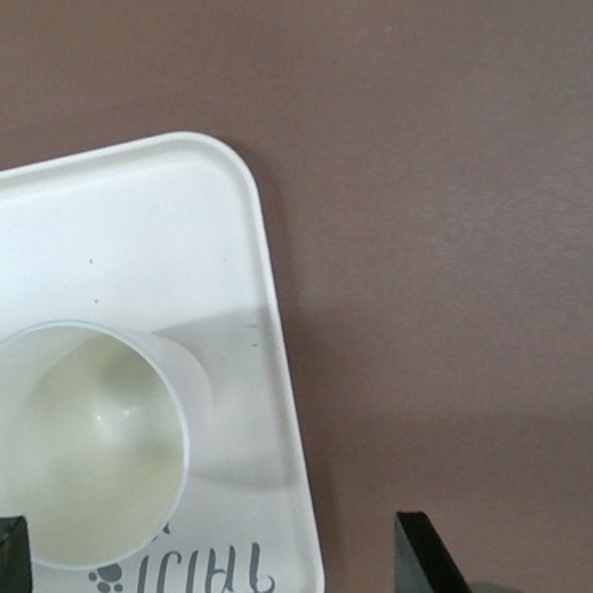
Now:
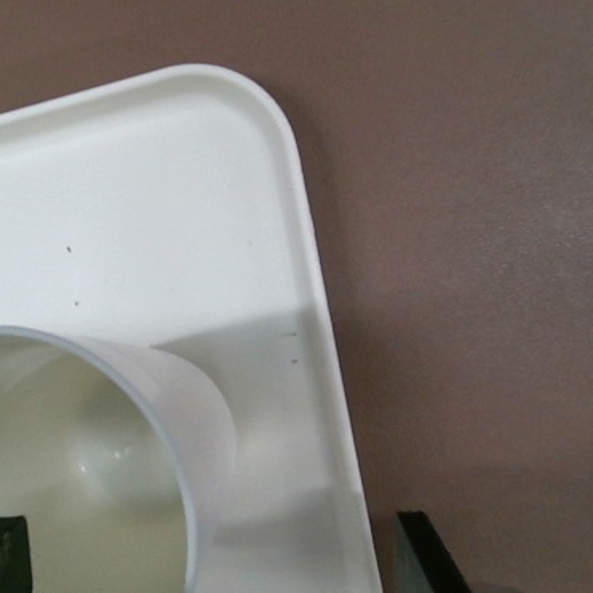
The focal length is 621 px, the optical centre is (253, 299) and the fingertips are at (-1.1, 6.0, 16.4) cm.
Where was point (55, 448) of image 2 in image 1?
[81, 406]
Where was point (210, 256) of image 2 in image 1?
[194, 268]
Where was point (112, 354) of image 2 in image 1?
[126, 339]
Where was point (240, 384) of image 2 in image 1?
[216, 361]
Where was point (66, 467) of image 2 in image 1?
[89, 420]
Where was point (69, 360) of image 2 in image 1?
[95, 343]
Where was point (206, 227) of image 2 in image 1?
[192, 248]
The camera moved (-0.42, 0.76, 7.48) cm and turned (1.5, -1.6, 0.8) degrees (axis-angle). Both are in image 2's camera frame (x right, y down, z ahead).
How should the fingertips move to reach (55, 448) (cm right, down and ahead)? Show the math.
In image 1: (81, 406)
Lens distortion: small
With the camera's turn undone = (81, 406) rotated by (-1.5, 1.6, -0.8) degrees = (100, 424)
Parallax in x = 100 − 55 = 45 px
Pixels from centre = 100 − 253 = -153 px
Depth = (focal length × move right − pixels from centre × move ahead) ÷ parallax = (621 × (-0.42) − (-153) × 7.48) ÷ 45 = (-260.82 − (-1144.44)) ÷ 45 = 883.62 ÷ 45 = 19.6 cm
Right of the camera = (x − centre x) × depth ÷ focal length = (55 − 253) × 19.6 ÷ 621 = -6.2 cm
Down from the camera = (y − centre y) × depth ÷ focal length = (448 − 299) × 19.6 ÷ 621 = 4.7 cm
From the fingertips = (right, down, depth) − fingertips = (-6.2, 4.7, 19.6) − (-1.1, 6.0, 16.4) = (-5.1, -1.3, 3.2) cm
Between the fingers? no
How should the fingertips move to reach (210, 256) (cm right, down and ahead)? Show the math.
In image 1: (194, 268)
Lens distortion: small
With the camera's turn undone = (194, 268) rotated by (-1.5, 1.6, -0.8) degrees = (211, 285)
Parallax in y = 285 − 256 = 29 px
Pixels from centre = 285 − 299 = -14 px
Depth = (focal length × move down − pixels from centre × move ahead) ÷ parallax = (621 × 0.76 − (-14) × 7.48) ÷ 29 = (471.96 − (-104.72)) ÷ 29 = 576.68 ÷ 29 = 19.9 cm
Right of the camera = (x − centre x) × depth ÷ focal length = (210 − 253) × 19.9 ÷ 621 = -1.4 cm
Down from the camera = (y − centre y) × depth ÷ focal length = (256 − 299) × 19.9 ÷ 621 = -1.4 cm
From the fingertips = (right, down, depth) − fingertips = (-1.4, -1.4, 19.9) − (-1.1, 6.0, 16.4) = (-0.3, -7.4, 3.5) cm
Between the fingers? no
